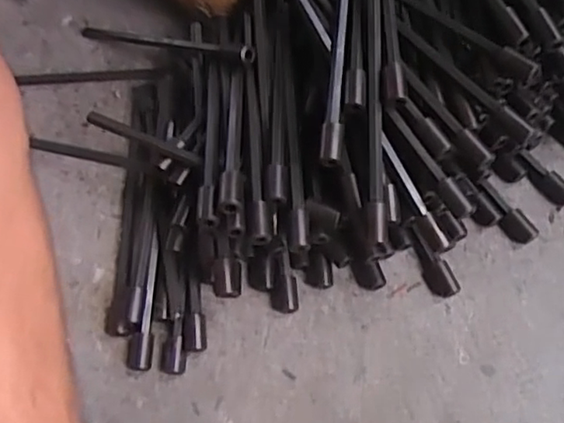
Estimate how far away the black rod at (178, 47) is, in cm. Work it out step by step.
Edge pixels: (82, 33), (254, 55)
Physical span ≈ 16.6 cm
Apparent span = √((254 − 82)² + (55 − 33)²) = 173 px
Focal length ≈ 610 px
Distance from the camera = focal length × physical span ÷ apparent span = 610 × 16.6 ÷ 173 = 58.5 cm
